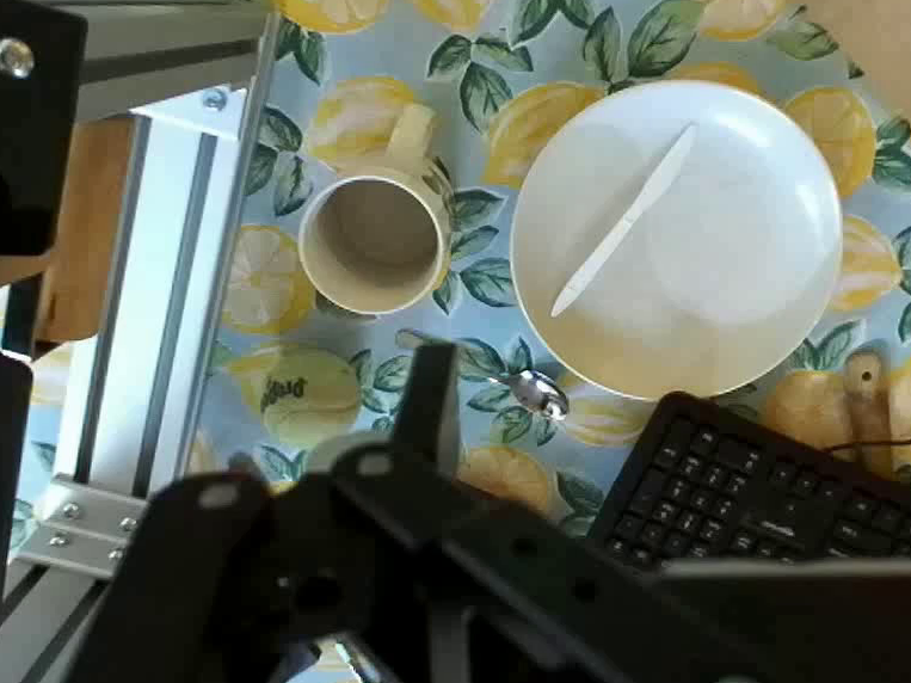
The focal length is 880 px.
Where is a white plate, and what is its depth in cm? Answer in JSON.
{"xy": [700, 307], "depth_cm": 60.5}
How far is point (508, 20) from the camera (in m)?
0.553
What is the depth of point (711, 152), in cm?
57.0
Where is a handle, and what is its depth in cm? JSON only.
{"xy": [408, 146], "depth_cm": 56.3}
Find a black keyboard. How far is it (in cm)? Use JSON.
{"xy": [726, 490], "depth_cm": 60.8}
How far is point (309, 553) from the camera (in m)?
0.111
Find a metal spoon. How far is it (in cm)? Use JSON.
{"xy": [541, 397], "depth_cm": 61.4}
